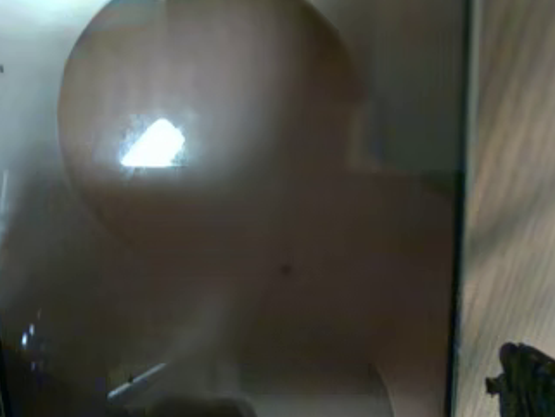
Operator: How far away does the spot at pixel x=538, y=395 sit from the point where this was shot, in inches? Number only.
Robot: 3.4
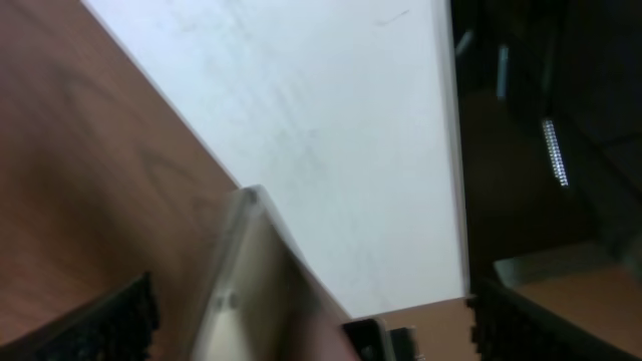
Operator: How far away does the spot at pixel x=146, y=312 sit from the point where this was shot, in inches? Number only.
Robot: 3.5
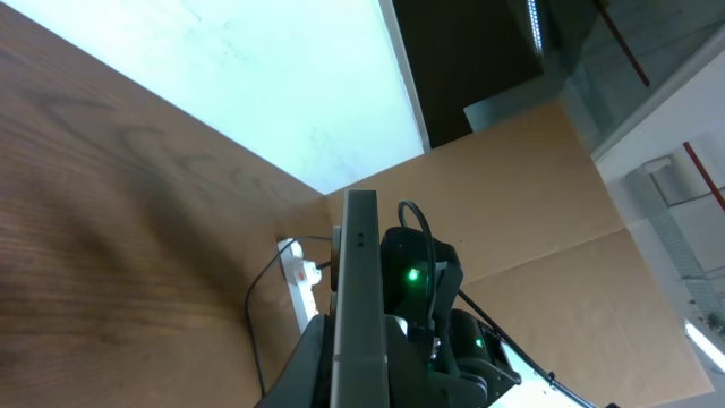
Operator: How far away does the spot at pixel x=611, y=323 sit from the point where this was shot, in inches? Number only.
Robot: 35.2
